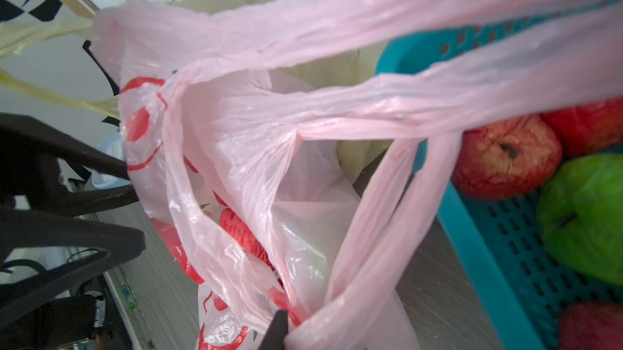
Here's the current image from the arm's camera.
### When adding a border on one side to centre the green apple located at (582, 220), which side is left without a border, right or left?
left

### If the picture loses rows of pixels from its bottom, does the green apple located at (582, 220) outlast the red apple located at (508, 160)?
no

